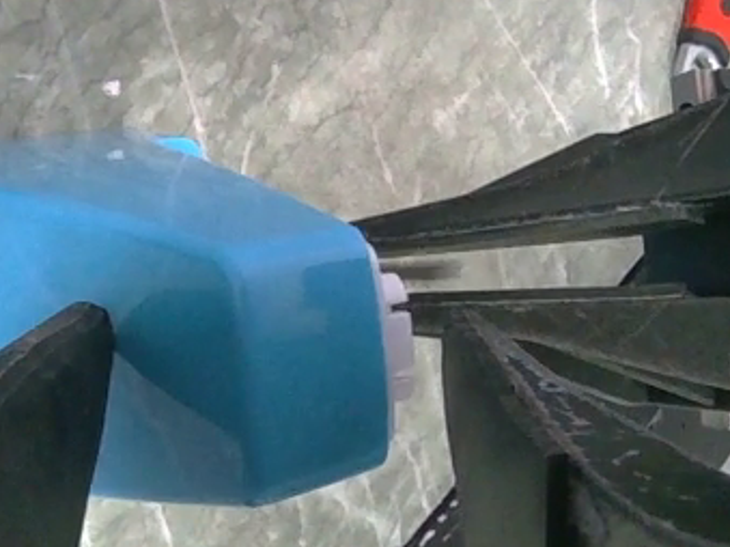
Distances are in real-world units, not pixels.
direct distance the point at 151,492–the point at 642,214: 96 millimeters.
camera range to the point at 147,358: 146 millimeters.
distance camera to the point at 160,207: 154 millimeters.
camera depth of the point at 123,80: 319 millimeters.
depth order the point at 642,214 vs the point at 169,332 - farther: The point at 642,214.
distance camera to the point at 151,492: 154 millimeters.
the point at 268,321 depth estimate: 135 millimeters.
